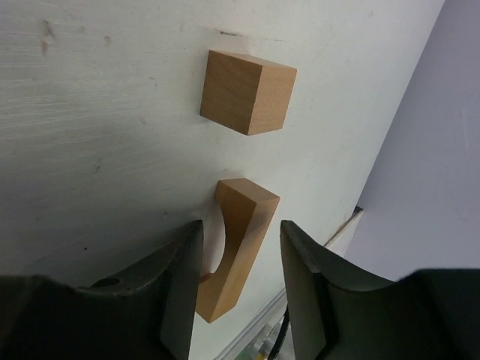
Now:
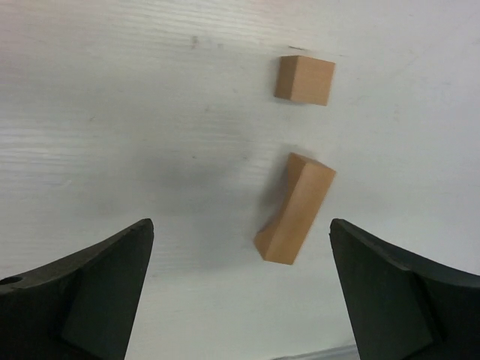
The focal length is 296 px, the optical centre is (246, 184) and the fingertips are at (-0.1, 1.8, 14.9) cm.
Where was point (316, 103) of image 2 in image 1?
[272, 129]
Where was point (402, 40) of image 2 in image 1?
[328, 14]
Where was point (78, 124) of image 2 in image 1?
out of view
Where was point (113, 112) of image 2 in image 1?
out of view
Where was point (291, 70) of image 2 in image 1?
[246, 87]
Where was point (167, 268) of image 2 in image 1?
out of view
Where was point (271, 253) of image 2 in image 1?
[218, 309]
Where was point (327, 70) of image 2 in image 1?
[289, 82]
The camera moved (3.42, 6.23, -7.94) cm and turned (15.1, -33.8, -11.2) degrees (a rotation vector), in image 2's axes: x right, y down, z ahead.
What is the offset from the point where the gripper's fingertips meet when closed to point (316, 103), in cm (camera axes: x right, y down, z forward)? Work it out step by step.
In image 1: (272, 129)
Lens distortion: small
Without the rotation = (272, 129) rotated by (-15.1, 33.8, 11.2) degrees = (488, 234)
Parallax in x = 488 - 316 = 172 px
Pixels from centre = 488 - 246 = 242 px
Depth = (focal length · move right - pixels from centre · move ahead) / parallax = (296 · 3.42 - 242 · (-7.94)) / 172 = (1012.32 - (-1921.48)) / 172 = 2933.8 / 172 = 17.1 cm
Right of the camera = (x - centre x) · depth / focal length = (316 - 246) · 17.1 / 296 = 4.0 cm
Down from the camera = (y - centre y) · depth / focal length = (103 - 184) · 17.1 / 296 = -4.7 cm
Offset = (right, down, depth) - fingertips = (4.0, -4.7, 17.1) - (-0.1, 1.8, 14.9) = (4.1, -6.5, 2.2) cm
Between the fingers? no
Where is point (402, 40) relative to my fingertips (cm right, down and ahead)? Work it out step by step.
In image 1: (328, 14)
Lens distortion: small
Without the rotation = (328, 14) rotated by (-15.1, 33.8, 11.2) degrees = (599, 99)
Parallax in x = 599 - 402 = 197 px
Pixels from centre = 599 - 246 = 353 px
Depth = (focal length · move right - pixels from centre · move ahead) / parallax = (296 · 3.42 - 353 · (-7.94)) / 197 = (1012.32 - (-2802.82)) / 197 = 3815.14 / 197 = 19.4 cm
Right of the camera ≈ 10.4 cm
Down from the camera ≈ -9.5 cm
Offset = (right, down, depth) - fingertips = (10.4, -9.5, 19.4) - (-0.1, 1.8, 14.9) = (10.5, -11.3, 4.5) cm
Between the fingers? no
